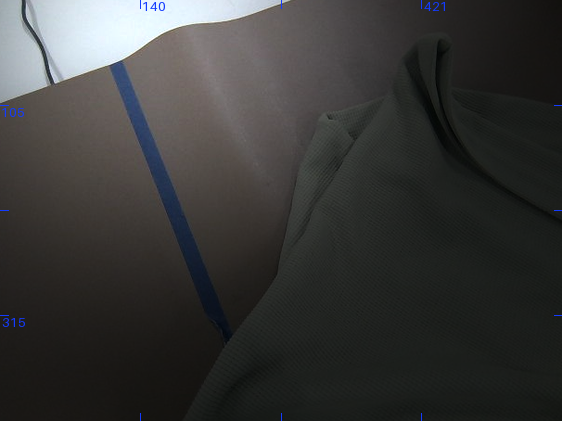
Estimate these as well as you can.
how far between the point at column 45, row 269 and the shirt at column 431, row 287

0.237 m

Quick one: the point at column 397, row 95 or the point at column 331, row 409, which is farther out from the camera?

The point at column 397, row 95

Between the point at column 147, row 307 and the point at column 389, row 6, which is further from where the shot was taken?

The point at column 389, row 6

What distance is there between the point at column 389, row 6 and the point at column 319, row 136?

0.127 m

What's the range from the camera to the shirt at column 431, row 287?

0.261 m

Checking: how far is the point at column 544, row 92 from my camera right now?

0.308 m

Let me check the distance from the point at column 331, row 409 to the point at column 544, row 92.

0.263 m

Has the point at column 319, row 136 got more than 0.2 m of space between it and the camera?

Yes

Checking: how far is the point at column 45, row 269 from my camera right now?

0.266 m

